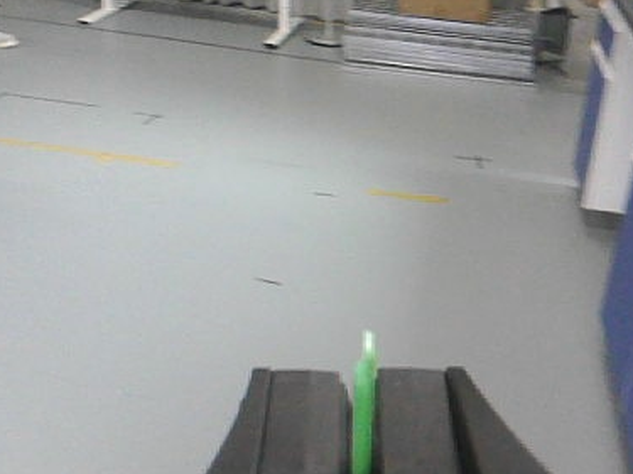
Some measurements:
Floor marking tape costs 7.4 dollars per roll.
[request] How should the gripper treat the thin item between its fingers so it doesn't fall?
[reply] Keep a steady, gentle grip.
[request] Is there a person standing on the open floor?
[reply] No, nobody is there.
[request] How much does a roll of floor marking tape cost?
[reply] A roll of floor marking tape costs 7.4 dollars.
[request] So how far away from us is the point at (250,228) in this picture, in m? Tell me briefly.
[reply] The depth is 2.52 m.
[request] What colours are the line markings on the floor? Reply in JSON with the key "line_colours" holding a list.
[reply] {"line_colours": ["yellow", "black"]}
